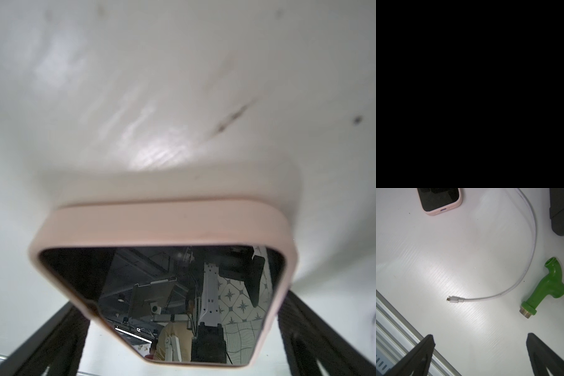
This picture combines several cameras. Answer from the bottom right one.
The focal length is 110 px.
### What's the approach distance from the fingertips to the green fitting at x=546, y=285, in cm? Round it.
The green fitting at x=546, y=285 is 9 cm ahead.

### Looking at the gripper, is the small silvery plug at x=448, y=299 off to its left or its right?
It's left for the small silvery plug at x=448, y=299.

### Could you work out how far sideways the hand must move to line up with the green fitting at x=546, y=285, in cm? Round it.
Looks like 11 cm right.

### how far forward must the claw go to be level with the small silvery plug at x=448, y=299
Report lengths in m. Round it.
Around 0.11 m to go.

